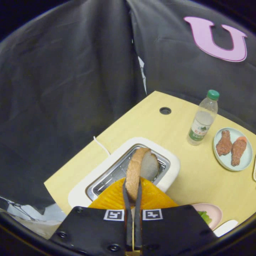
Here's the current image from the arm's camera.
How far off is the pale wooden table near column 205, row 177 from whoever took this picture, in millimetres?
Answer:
I'd say 276 millimetres.
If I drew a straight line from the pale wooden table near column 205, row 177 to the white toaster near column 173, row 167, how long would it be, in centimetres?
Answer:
I'd say 22.8 centimetres.
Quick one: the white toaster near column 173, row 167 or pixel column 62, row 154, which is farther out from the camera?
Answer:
Pixel column 62, row 154 sits farther back.
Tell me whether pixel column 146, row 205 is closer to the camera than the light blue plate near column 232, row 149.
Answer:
Yes
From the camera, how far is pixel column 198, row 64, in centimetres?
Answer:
About 41.0 centimetres from the camera.
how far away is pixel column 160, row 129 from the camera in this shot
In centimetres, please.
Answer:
That's 45.2 centimetres.
